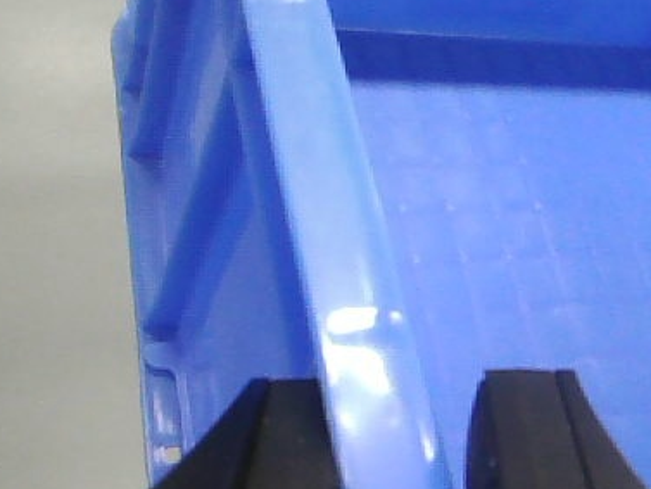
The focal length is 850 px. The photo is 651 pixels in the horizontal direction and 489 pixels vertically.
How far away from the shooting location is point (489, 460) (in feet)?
0.315

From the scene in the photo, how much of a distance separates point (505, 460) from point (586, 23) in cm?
34.0

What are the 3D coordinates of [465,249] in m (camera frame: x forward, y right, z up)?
(0.336, 0.055, -0.002)

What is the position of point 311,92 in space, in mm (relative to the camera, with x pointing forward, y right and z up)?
(116, -2, 21)

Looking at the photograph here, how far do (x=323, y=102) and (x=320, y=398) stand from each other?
0.039 meters

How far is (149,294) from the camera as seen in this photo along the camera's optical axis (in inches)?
13.40

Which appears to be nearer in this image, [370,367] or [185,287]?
[370,367]

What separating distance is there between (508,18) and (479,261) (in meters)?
0.118

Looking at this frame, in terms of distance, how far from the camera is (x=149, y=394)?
341mm

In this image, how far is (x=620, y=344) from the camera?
0.334 meters

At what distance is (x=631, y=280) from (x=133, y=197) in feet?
0.721

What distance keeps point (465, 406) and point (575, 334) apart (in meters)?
0.066

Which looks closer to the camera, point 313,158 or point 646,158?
point 313,158

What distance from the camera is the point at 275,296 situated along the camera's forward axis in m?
0.137

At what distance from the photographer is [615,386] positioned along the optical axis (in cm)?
32.5

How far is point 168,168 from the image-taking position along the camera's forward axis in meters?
0.349

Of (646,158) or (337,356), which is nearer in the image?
(337,356)

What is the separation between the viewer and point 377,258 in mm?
108

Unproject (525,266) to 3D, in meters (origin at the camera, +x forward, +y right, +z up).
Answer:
(0.340, 0.080, -0.009)

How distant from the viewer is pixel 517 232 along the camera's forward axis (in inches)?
13.64

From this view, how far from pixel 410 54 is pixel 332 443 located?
0.952 feet
